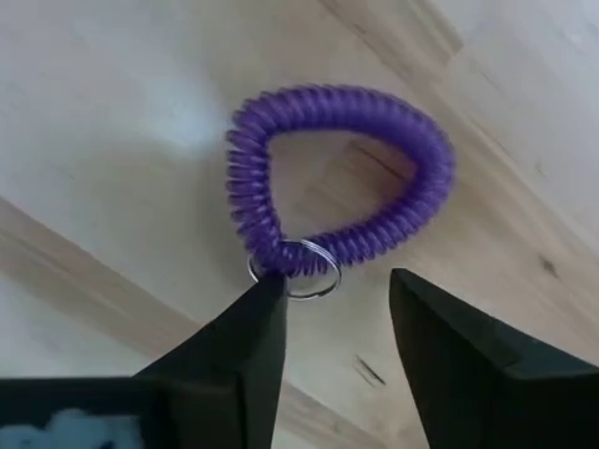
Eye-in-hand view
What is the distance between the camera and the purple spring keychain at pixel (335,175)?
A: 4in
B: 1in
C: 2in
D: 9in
A
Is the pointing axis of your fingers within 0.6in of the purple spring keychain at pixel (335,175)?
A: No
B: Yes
A
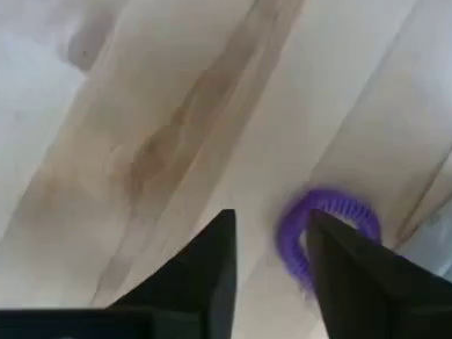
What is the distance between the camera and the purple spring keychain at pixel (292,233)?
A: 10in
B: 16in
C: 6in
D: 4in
C
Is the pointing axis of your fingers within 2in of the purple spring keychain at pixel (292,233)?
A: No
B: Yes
B
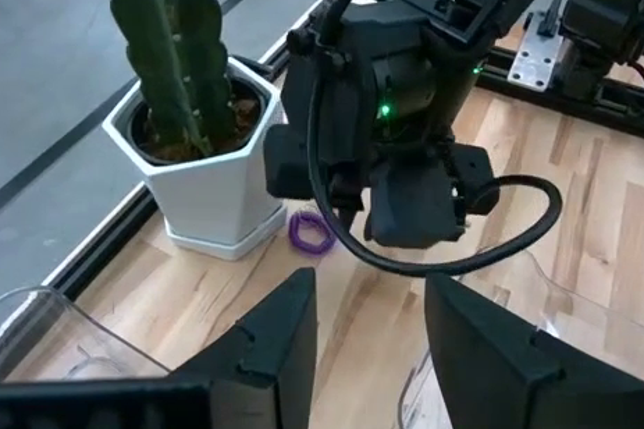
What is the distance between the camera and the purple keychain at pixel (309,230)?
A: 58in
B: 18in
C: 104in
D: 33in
B
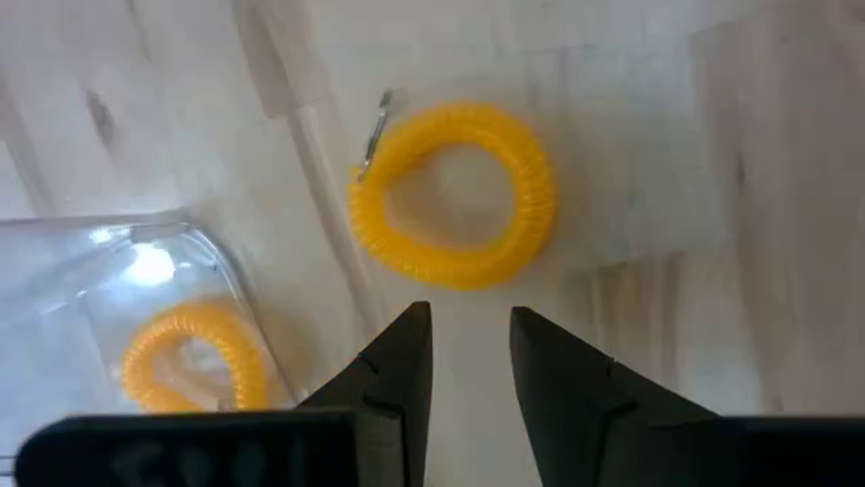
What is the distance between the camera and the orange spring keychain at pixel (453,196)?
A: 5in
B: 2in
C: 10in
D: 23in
A
